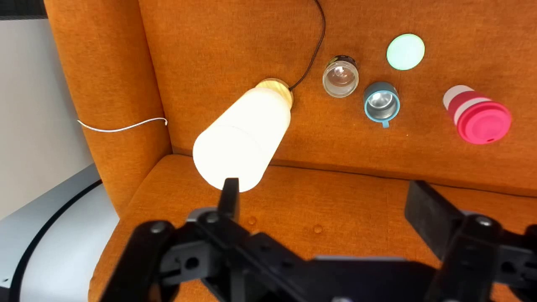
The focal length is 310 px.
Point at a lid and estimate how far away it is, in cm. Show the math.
Position in the image: (483, 125)
Edges: (484, 102), (484, 143)
Apparent span = 143 - 102 = 41 px
Physical span ≈ 8.2 cm
Depth = focal length · physical span / apparent span = 310 · 8.2 / 41 = 62.0 cm
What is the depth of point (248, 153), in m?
0.578
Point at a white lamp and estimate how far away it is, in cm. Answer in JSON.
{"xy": [235, 145], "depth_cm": 57.6}
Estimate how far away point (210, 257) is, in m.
0.115
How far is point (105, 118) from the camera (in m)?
0.944
